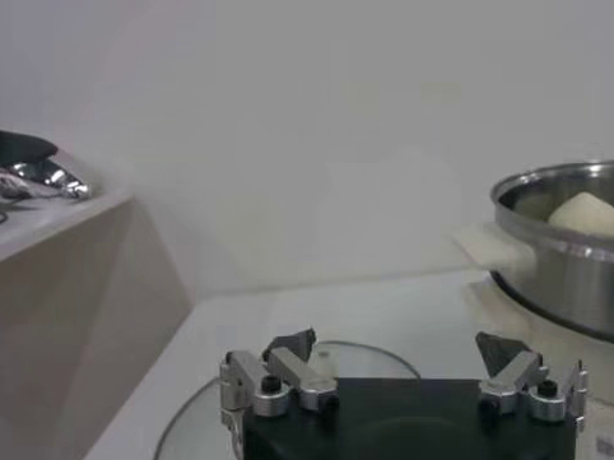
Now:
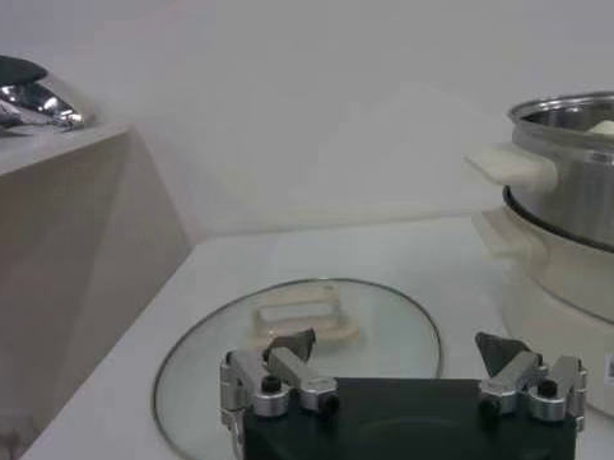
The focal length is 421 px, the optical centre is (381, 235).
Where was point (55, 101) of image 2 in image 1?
[62, 173]
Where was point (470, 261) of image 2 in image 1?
[464, 320]
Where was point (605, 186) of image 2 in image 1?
[580, 275]
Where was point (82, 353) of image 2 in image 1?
[78, 414]
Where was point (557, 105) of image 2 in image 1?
[536, 177]
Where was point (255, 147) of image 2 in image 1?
[253, 209]
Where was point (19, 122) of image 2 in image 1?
[28, 196]
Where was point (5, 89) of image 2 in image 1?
[17, 166]
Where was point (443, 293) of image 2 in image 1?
[438, 355]
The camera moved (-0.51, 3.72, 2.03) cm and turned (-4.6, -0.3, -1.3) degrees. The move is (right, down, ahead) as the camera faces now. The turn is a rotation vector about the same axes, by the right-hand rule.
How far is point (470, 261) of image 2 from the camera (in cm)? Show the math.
Same point in image 1: (464, 320)
Lens distortion: small
Without the rotation = (464, 320) rotated by (4.6, 0.3, 1.3) degrees = (464, 287)
Shift in y = 287 − 261 = 26 px
Pixels from centre = 287 − 235 = 52 px
Depth = (focal length × move down − pixels from centre × move ahead) ÷ shift = (421 × 3.72 − 52 × 2.03) ÷ 26 = (1566.12 − 105.56) ÷ 26 = 1460.56 ÷ 26 = 56.2 cm
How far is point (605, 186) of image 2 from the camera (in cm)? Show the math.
Same point in image 1: (580, 275)
Lens distortion: small
Without the rotation = (580, 275) rotated by (4.6, 0.3, 1.3) degrees = (581, 246)
Shift in y = 246 − 186 = 60 px
Pixels from centre = 246 − 235 = 11 px
Depth = (focal length × move down − pixels from centre × move ahead) ÷ shift = (421 × 3.72 − 11 × 2.03) ÷ 60 = (1566.12 − 22.33) ÷ 60 = 1543.79 ÷ 60 = 25.7 cm
